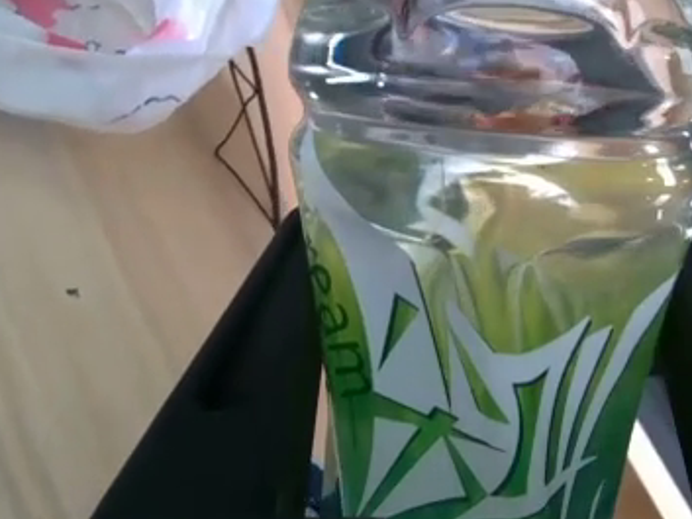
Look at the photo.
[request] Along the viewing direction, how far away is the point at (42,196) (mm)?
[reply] 336
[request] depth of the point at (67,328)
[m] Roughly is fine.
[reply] 0.30
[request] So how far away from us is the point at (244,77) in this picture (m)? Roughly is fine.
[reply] 0.62
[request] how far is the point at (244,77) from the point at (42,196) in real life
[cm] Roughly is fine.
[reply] 32
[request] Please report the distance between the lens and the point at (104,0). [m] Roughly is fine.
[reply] 0.44
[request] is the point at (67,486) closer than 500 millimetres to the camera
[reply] yes
